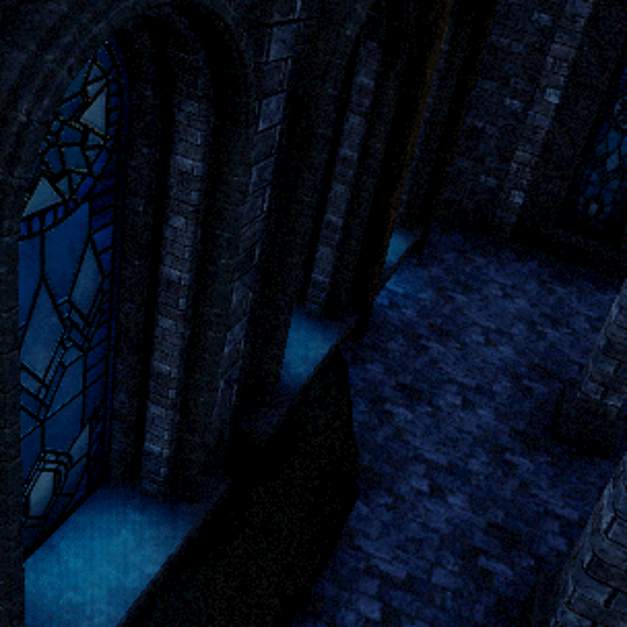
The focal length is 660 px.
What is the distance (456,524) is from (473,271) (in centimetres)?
530

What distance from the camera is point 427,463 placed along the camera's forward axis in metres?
7.32

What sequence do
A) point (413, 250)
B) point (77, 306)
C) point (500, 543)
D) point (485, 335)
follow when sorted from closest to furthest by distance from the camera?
point (77, 306) → point (500, 543) → point (485, 335) → point (413, 250)

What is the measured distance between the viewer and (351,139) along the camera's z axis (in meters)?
6.74

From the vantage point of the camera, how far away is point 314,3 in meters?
4.61

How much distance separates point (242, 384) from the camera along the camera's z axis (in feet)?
21.5

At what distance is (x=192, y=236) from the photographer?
432 cm

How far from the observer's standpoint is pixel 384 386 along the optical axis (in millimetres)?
8230

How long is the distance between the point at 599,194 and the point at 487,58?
3247mm

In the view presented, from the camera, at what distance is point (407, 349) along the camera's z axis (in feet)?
29.2

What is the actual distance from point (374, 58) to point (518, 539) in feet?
16.4

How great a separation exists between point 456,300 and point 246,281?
549 cm

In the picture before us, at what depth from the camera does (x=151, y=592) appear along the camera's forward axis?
17.4 ft

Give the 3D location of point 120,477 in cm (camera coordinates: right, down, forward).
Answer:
(-144, 124, 572)

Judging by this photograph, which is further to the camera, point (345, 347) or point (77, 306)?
point (345, 347)

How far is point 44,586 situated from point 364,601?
2477mm

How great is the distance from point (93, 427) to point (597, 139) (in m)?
9.50

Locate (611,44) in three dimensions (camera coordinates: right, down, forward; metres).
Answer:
(4.92, -4.45, 9.81)

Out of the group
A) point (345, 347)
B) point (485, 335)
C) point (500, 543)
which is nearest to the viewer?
point (500, 543)

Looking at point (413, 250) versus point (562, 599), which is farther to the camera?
point (413, 250)

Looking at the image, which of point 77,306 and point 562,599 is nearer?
point 77,306

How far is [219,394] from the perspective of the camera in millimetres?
5895

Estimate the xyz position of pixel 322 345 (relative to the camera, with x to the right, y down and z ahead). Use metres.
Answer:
(0.17, 0.32, 7.69)
